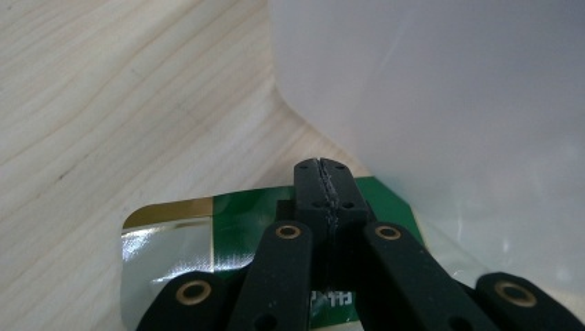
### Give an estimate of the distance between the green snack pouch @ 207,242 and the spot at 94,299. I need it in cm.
3.9 cm

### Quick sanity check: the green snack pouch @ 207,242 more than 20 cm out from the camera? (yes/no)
no

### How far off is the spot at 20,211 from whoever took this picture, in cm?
10.1 cm

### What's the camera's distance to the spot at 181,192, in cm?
10.9 cm

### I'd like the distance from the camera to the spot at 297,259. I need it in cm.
6.1 cm

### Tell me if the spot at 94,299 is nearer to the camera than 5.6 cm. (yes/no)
no

